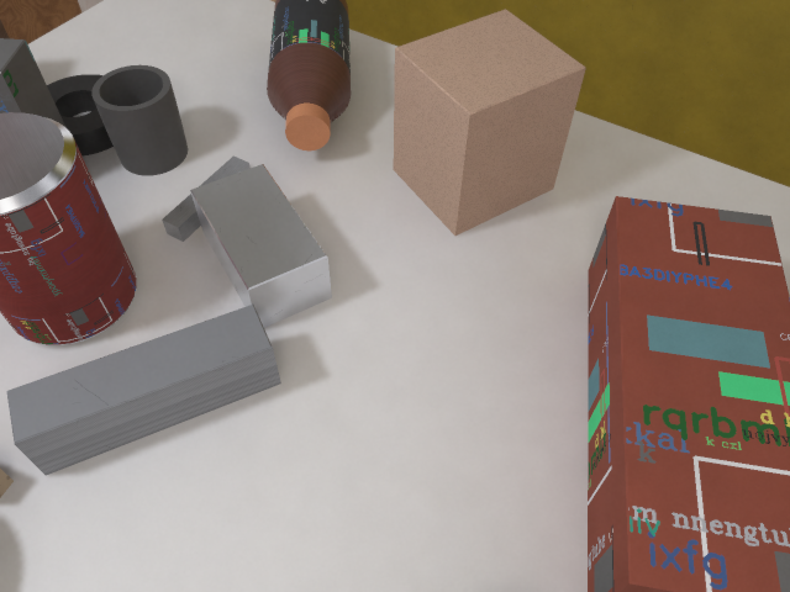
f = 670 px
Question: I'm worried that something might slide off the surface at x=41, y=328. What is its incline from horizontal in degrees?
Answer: 90 degrees

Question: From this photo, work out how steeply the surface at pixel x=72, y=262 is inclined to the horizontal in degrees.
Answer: 90 degrees

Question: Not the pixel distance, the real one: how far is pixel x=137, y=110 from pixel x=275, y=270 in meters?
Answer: 0.155 m

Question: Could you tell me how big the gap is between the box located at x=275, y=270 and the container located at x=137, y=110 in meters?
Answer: 0.067 m

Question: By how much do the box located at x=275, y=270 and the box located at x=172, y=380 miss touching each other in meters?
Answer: 0.009 m

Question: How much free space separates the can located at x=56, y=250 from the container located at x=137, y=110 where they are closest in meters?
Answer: 0.071 m

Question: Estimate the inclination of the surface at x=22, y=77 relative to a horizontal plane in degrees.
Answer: 90 degrees

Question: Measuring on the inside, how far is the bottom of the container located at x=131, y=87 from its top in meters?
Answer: 0.053 m

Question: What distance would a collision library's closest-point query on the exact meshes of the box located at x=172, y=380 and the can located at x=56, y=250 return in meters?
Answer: 0.041 m

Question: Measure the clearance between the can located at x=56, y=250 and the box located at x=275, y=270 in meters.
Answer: 0.048 m

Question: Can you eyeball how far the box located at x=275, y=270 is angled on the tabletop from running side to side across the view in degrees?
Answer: 60 degrees

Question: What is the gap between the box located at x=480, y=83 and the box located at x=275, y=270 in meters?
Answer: 0.090 m

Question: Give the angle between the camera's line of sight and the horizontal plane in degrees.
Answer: 52 degrees

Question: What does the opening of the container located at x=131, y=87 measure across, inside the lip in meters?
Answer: 0.041 m

